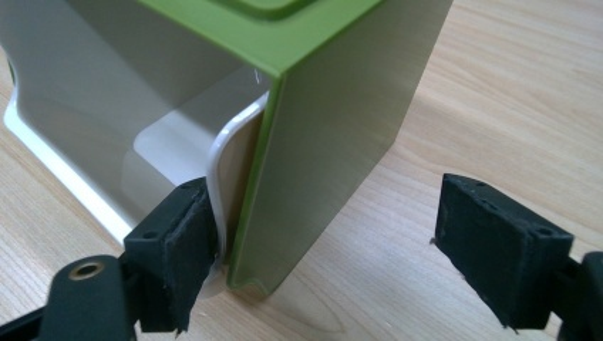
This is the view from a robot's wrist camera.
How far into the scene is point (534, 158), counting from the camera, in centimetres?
Roughly 21.0 centimetres.
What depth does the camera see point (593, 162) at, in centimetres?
Depth: 20.9 centimetres.
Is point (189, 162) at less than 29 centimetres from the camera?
yes
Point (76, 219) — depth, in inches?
6.8 inches from the camera.
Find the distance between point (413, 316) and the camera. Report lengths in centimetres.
I'd estimate 15.2 centimetres.
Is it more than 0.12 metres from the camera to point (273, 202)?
no
